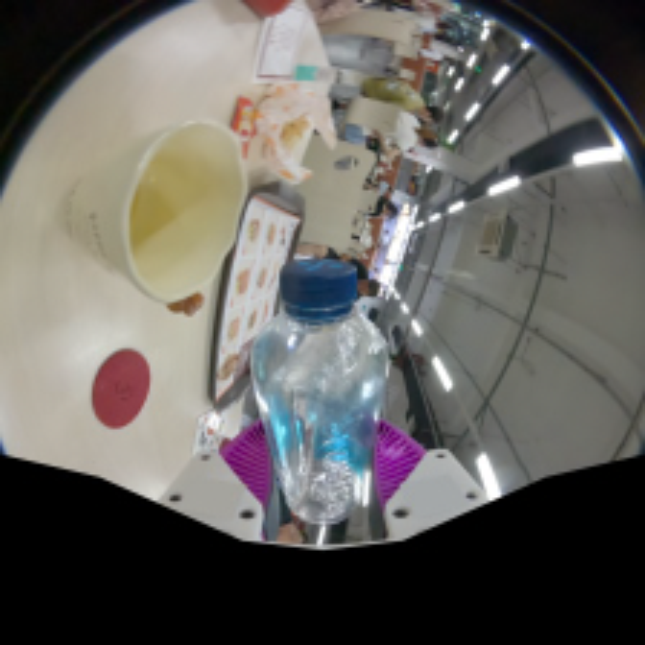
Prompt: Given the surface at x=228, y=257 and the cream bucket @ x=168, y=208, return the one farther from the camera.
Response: the surface at x=228, y=257

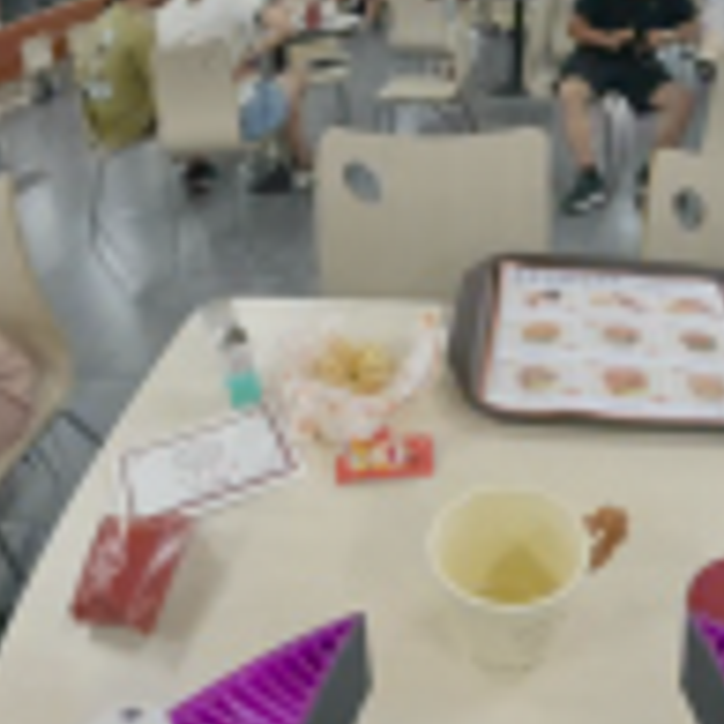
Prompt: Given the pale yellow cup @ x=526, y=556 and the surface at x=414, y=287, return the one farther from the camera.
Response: the surface at x=414, y=287

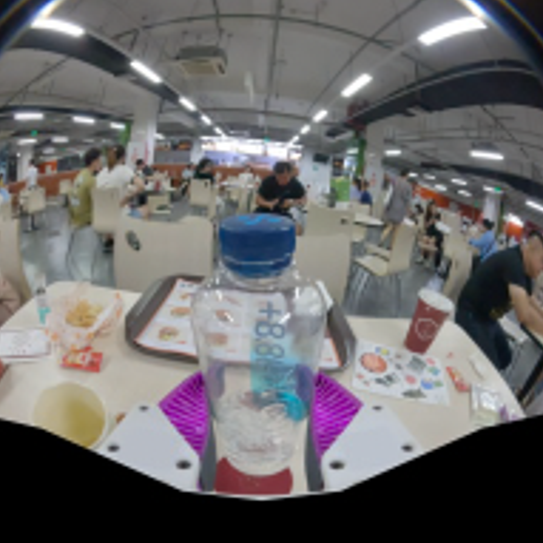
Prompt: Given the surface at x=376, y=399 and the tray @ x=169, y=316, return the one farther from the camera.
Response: the tray @ x=169, y=316

